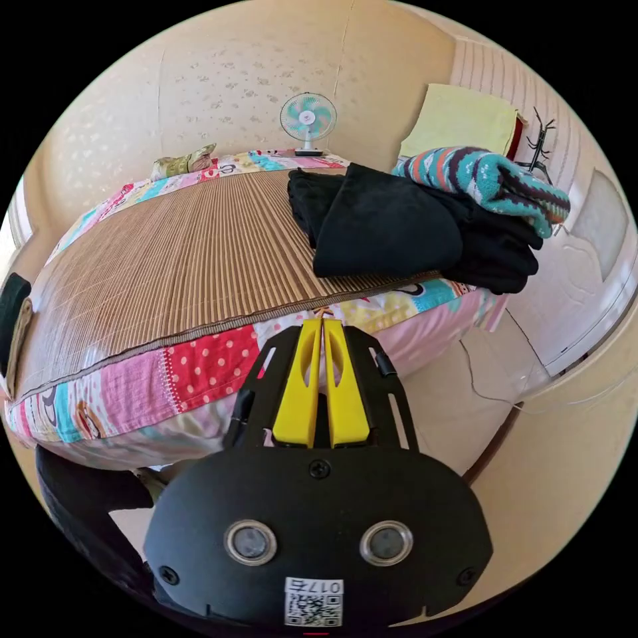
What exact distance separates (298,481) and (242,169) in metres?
1.080

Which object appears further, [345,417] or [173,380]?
[173,380]

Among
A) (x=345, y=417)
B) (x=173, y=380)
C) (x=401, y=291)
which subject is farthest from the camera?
(x=401, y=291)

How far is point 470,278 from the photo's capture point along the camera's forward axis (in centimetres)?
29.1

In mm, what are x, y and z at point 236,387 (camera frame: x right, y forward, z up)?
(-87, 177, -62)

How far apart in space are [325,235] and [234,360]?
0.175 metres

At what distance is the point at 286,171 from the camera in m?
0.662

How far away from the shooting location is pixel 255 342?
0.194 metres

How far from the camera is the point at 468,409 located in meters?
0.800

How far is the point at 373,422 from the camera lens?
2.47 inches

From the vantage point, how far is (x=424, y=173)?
0.272 metres

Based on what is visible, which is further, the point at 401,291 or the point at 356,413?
the point at 401,291

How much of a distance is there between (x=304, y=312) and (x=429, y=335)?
20.8cm

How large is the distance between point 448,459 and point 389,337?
0.950 meters

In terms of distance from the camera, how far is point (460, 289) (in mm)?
296

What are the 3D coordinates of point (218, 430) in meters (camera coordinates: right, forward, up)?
(-0.117, 0.178, -0.118)

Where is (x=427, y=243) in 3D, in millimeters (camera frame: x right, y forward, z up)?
(130, 193, 101)

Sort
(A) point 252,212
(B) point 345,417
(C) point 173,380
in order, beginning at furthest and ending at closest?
1. (A) point 252,212
2. (C) point 173,380
3. (B) point 345,417

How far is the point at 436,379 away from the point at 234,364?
3.428ft

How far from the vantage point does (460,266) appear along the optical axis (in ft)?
0.928

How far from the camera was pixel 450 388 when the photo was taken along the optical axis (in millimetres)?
866

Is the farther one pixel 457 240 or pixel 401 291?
pixel 401 291

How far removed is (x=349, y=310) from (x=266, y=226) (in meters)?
0.254
